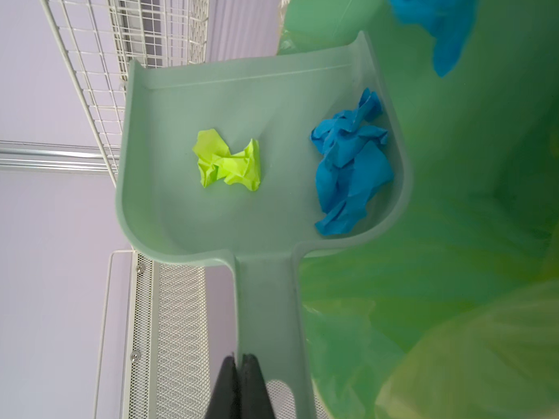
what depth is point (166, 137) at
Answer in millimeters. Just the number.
174

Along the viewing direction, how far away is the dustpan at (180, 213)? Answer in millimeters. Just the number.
158

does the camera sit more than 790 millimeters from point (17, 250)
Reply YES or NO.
NO

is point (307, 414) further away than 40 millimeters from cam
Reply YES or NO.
YES

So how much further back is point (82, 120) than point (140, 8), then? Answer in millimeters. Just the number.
124

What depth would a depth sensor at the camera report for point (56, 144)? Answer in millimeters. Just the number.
412

